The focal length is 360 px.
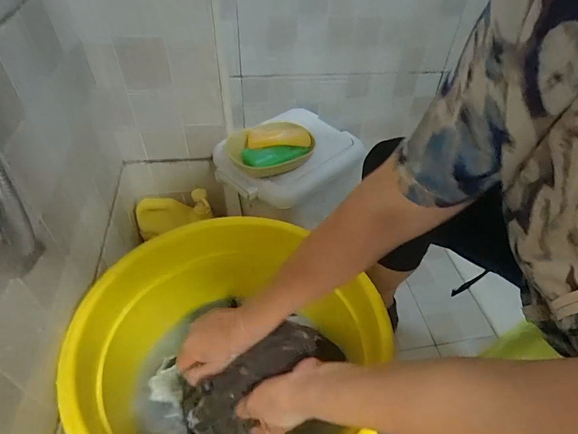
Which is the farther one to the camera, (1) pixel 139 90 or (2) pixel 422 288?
(2) pixel 422 288

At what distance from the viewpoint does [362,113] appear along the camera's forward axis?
1165mm

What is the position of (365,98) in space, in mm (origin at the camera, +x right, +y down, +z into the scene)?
(241, -371, 1139)

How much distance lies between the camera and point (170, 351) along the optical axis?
0.529m

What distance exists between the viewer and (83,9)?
55.4 cm

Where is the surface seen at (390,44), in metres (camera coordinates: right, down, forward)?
(0.289, -0.490, 1.035)

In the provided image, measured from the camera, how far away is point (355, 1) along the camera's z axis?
0.948 m

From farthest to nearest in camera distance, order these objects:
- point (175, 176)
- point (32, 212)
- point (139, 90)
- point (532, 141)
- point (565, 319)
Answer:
point (175, 176) → point (139, 90) → point (32, 212) → point (565, 319) → point (532, 141)

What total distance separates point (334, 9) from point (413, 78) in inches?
12.57

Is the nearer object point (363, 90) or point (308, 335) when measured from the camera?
point (308, 335)

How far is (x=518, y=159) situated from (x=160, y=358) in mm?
498

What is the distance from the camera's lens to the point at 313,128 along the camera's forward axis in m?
0.732

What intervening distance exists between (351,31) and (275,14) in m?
0.211

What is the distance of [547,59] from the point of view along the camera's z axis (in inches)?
7.88

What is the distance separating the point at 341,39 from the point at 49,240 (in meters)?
0.885

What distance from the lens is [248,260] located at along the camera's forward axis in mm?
588

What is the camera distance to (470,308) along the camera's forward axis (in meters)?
0.806

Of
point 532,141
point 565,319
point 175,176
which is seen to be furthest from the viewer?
point 175,176

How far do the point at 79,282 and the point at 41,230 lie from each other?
0.273ft

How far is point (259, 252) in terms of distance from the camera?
580 mm

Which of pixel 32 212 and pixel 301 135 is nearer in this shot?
pixel 32 212

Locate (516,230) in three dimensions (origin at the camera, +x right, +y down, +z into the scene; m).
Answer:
(0.194, 0.012, 0.299)

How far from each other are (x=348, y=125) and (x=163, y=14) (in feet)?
2.304
